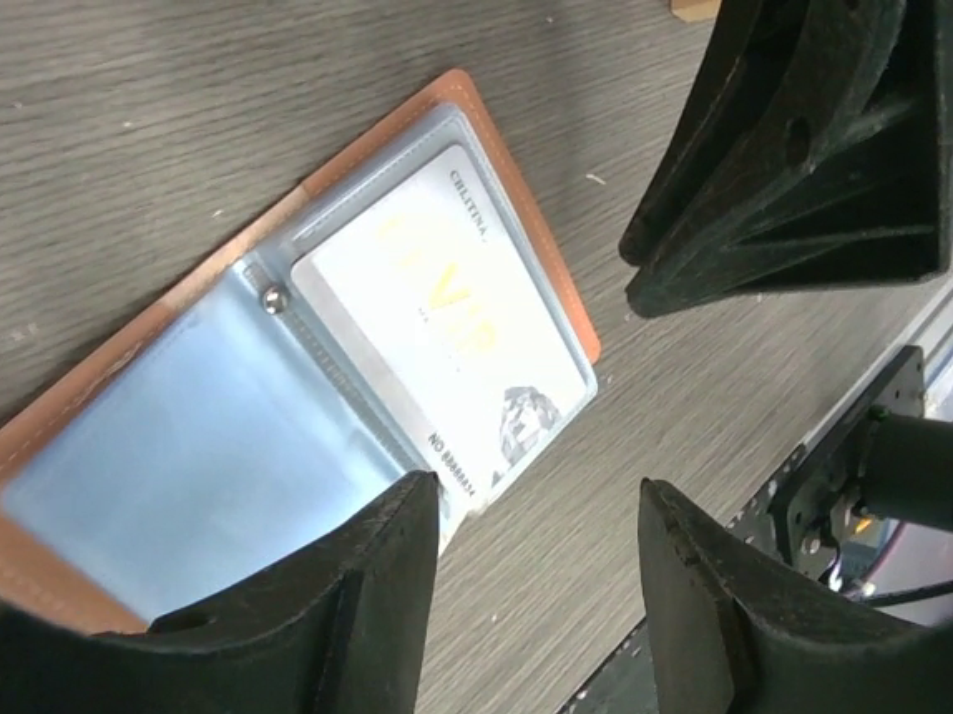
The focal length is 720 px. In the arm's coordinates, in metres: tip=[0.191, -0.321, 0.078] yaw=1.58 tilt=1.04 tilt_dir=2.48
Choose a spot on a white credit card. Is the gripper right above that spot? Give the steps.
White credit card: pixel (417, 286)
Spot straight below the gripper: (389, 454)
Gap right in the picture ≈ 0.003 m
Gap up in the picture ≈ 0.043 m
Picture right, in the arm's axes = (cos(yaw), sin(yaw)) = (cos(1.58), sin(1.58)) = (-0.009, 1.000)
Picture up, in the arm's axes = (-sin(yaw), cos(yaw)) = (-1.000, -0.009)
Move = gap right × picture right + gap up × picture up = 0.003 × (-0.009, 1.000) + 0.043 × (-1.000, -0.009) = (-0.043, 0.003) m
New position = tip + move = (0.191, -0.321) + (-0.043, 0.003) = (0.148, -0.318) m
Distance to move = √((-0.043)² + 0.003²) = 0.043 m
Lined up (within 0.02 m)? 0.043 ≥ 0.02, so no
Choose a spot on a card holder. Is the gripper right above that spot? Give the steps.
Card holder: pixel (223, 432)
Spot straight below the gripper: (389, 454)
Gap right in the picture ≈ -0.041 m
Gap up in the picture ≈ 0.010 m
Picture right, in the arm's axes = (cos(yaw), sin(yaw)) = (cos(1.58), sin(1.58)) = (-0.009, 1.000)
Picture up, in the arm's axes = (-sin(yaw), cos(yaw)) = (-1.000, -0.009)
Move = gap right × picture right + gap up × picture up = -0.041 × (-0.009, 1.000) + 0.010 × (-1.000, -0.009) = (-0.010, -0.041) m
New position = tip + move = (0.191, -0.321) + (-0.010, -0.041) = (0.181, -0.362) m
Distance to move = √((-0.010)² + (-0.041)²) = 0.042 m
Lined up (within 0.02 m)? 0.042 ≥ 0.02, so no
